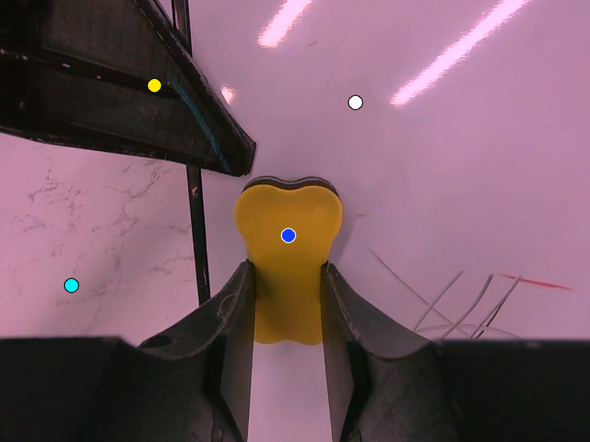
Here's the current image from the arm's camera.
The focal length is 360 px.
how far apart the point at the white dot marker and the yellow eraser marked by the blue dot 0.055 meters
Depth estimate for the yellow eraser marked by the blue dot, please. 0.133 meters
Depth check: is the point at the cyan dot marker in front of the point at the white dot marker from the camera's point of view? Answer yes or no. No
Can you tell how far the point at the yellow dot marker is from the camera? 0.121 meters
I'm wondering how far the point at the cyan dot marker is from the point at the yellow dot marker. 0.208 meters
